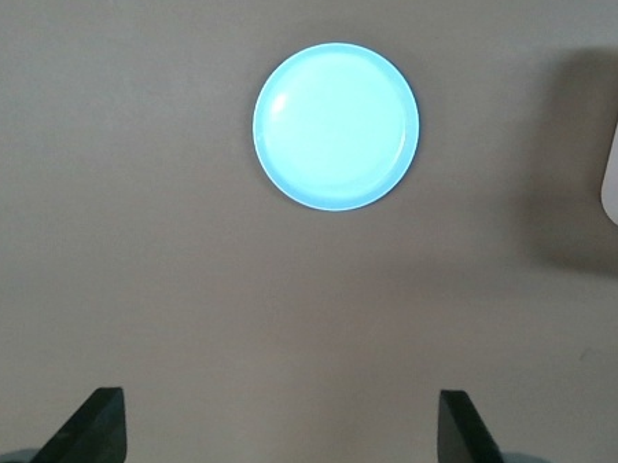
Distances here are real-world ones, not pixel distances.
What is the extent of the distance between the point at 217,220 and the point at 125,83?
190mm

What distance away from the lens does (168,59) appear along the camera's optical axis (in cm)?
60.3

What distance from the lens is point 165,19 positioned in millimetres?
595

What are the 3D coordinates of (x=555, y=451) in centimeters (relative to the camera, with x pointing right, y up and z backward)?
(31.5, -28.1, -67.9)

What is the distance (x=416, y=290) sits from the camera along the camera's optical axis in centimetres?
64.5

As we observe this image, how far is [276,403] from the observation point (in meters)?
0.679

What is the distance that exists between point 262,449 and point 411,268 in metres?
0.303

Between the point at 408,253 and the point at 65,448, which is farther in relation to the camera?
the point at 408,253

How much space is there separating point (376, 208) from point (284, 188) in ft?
0.364

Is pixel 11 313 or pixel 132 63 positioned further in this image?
pixel 11 313

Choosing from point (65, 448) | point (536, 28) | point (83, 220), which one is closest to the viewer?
point (65, 448)

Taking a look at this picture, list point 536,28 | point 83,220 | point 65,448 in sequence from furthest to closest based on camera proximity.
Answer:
point 83,220
point 536,28
point 65,448

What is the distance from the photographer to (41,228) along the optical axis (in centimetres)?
64.6

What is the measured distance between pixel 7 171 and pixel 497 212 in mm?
584

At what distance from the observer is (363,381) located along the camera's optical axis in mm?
669

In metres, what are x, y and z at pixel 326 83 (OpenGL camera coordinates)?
(0.019, 0.166, -0.592)

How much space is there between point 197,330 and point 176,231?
126 mm

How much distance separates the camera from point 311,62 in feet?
1.923

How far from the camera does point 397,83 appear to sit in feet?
1.916

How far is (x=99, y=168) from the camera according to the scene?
0.629 meters

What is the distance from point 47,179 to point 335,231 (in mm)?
350

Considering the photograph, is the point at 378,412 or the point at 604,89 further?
the point at 378,412

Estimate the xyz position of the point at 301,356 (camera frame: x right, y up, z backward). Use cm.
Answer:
(-0.9, -15.5, -66.6)
